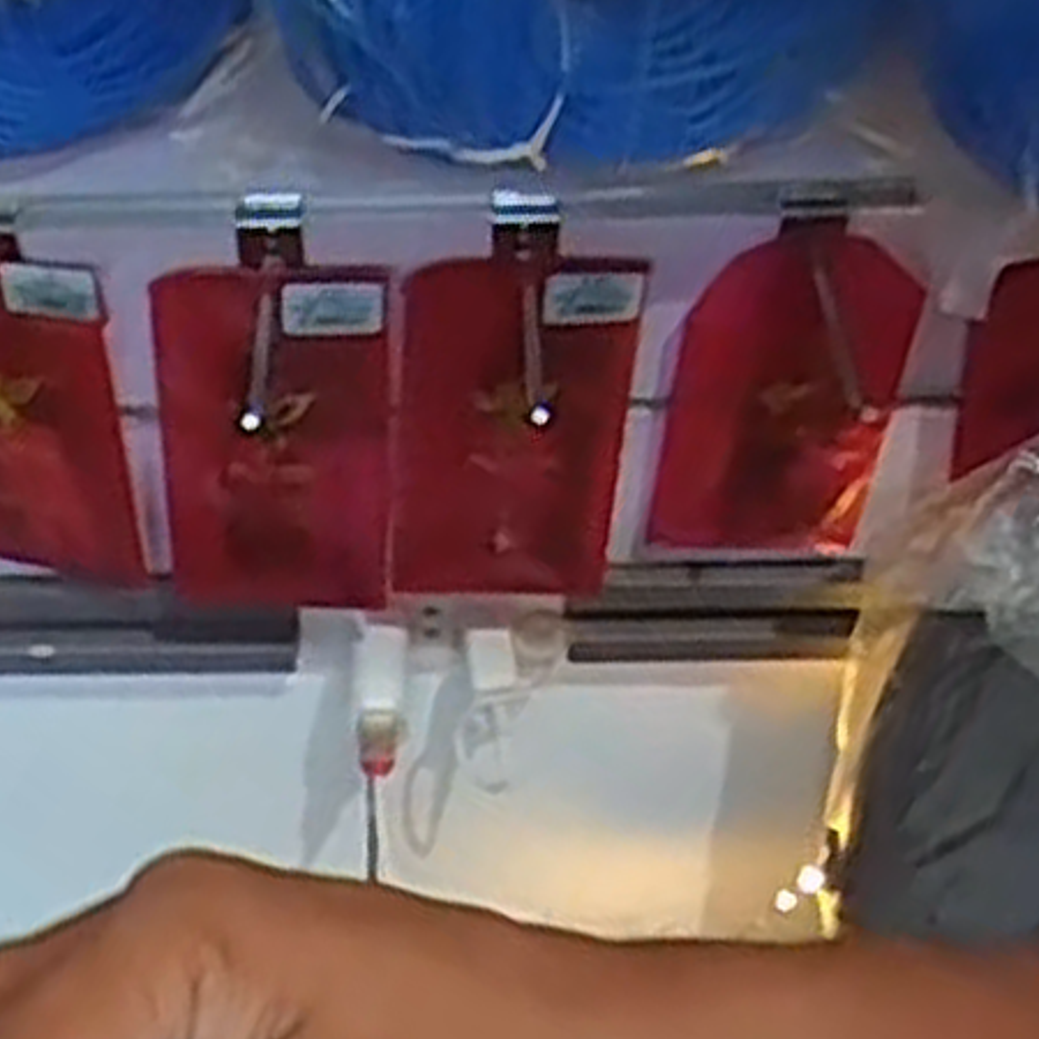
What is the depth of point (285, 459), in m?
0.67
